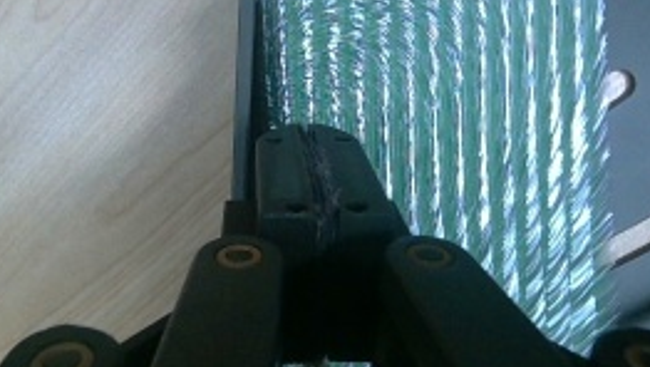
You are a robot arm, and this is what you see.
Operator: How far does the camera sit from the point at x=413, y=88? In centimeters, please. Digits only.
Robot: 14.9
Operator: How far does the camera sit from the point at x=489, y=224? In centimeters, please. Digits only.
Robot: 15.5
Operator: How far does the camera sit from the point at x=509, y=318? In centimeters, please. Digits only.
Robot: 6.5
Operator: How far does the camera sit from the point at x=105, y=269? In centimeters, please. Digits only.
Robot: 15.7
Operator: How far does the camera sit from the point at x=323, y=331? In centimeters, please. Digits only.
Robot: 8.7
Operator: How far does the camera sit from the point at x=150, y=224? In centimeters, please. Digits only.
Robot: 15.6
